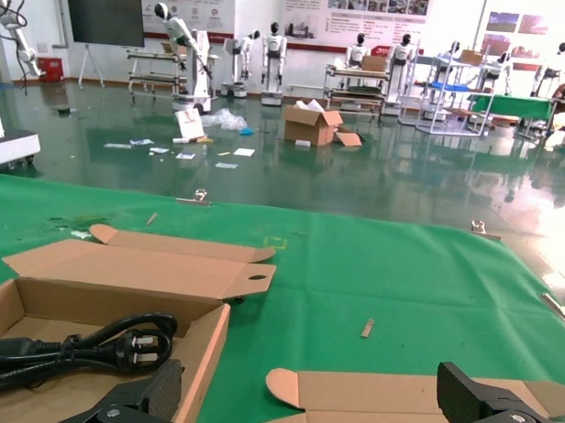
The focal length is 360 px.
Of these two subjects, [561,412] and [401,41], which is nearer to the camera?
[561,412]

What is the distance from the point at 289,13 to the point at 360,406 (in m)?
5.692

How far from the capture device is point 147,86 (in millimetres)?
5473

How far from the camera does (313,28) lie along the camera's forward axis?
16.968ft

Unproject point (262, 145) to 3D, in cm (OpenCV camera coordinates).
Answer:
(-20.6, -69.7, 379.5)

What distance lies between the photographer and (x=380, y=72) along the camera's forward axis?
15.848ft

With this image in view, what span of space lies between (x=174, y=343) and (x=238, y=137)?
3684 millimetres

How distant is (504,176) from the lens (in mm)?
3407

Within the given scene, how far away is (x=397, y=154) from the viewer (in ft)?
12.335

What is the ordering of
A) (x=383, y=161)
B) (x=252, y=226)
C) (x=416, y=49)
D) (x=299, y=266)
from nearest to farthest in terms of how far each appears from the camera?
(x=299, y=266), (x=252, y=226), (x=383, y=161), (x=416, y=49)

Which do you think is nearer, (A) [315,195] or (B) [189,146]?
(A) [315,195]

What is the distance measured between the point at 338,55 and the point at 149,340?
5519mm

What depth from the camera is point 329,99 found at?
16.302 ft

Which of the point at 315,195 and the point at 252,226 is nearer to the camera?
the point at 252,226

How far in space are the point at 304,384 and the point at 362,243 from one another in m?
0.328

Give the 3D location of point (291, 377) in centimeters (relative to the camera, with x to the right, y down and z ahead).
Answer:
(0.9, 17.1, 36.6)

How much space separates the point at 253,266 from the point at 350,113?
5.106 meters

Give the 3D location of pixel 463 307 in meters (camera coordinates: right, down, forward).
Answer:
(0.254, 0.134, 0.494)

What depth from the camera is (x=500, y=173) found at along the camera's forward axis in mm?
3452

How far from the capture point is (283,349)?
403mm

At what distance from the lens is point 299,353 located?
398mm

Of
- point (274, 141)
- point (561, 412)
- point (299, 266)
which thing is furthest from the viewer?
point (274, 141)

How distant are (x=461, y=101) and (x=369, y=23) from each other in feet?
5.563
